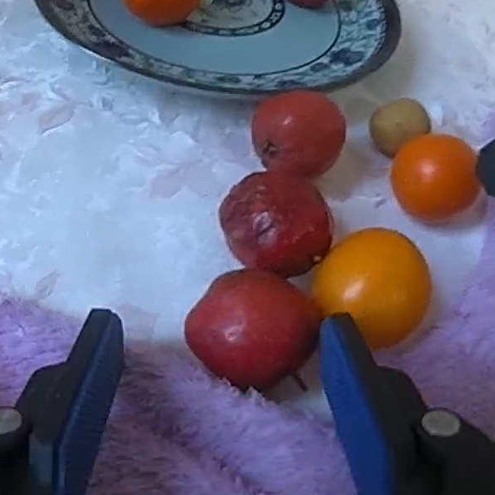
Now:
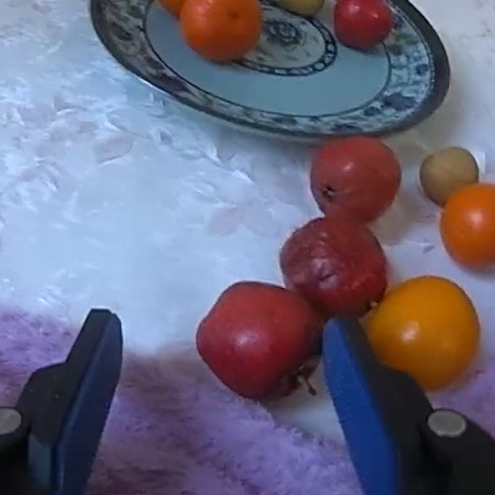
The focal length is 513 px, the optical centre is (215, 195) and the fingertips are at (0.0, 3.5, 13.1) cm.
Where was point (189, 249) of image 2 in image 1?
[129, 212]
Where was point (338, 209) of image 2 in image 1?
[279, 163]
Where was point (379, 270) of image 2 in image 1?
[321, 223]
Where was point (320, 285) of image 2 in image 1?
[259, 239]
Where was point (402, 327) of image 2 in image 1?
[347, 282]
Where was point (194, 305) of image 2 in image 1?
[135, 268]
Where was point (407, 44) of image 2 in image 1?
[358, 0]
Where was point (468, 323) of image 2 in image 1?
[420, 278]
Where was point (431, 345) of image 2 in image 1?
[379, 302]
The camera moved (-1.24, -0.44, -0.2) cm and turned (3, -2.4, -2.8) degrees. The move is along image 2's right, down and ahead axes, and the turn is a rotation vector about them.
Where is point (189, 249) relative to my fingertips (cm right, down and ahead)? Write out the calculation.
Same point in image 1: (129, 212)
Lens distortion: small
With the camera's turn undone = (129, 212) rotated by (-3, 2.4, 2.8) degrees = (149, 235)
Shift in x = 149 - 189 = -40 px
Pixels from centre = 149 - 215 = -66 px
Depth = (focal length * move right - pixels from centre * move ahead) / shift = (513 * (-1.24) - (-66) * (-0.2)) / (-40) = (-636.12 - 13.2) / (-40) = -649.32 / (-40) = 16.2 cm
Right of the camera = (x - centre x) * depth / focal length = (189 - 215) * 16.2 / 513 = -0.8 cm
Down from the camera = (y - centre y) * depth / focal length = (249 - 195) * 16.2 / 513 = 1.7 cm
From the fingertips = (right, down, depth) - fingertips = (-0.8, 1.7, 16.2) - (0.0, 3.5, 13.1) = (-0.8, -1.8, 3.1) cm
If I closed now, would that point be between the fingertips? no
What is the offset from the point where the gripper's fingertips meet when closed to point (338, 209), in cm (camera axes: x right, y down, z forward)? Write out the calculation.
Same point in image 1: (279, 163)
Lens distortion: small
With the camera's turn undone = (279, 163) rotated by (-3, 2.4, 2.8) degrees = (302, 193)
Shift in x = 302 - 338 = -36 px
Pixels from centre = 302 - 215 = 87 px
Depth = (focal length * move right - pixels from centre * move ahead) / shift = (513 * (-1.24) - 87 * (-0.2)) / (-36) = (-636.12 - (-17.4)) / (-36) = -618.72 / (-36) = 17.2 cm
Right of the camera = (x - centre x) * depth / focal length = (338 - 215) * 17.2 / 513 = 4.1 cm
Down from the camera = (y - centre y) * depth / focal length = (209 - 195) * 17.2 / 513 = 0.5 cm
From the fingertips = (right, down, depth) - fingertips = (4.1, 0.5, 17.2) - (0.0, 3.5, 13.1) = (4.1, -3.0, 4.1) cm
If I closed now, would that point be between the fingertips? no
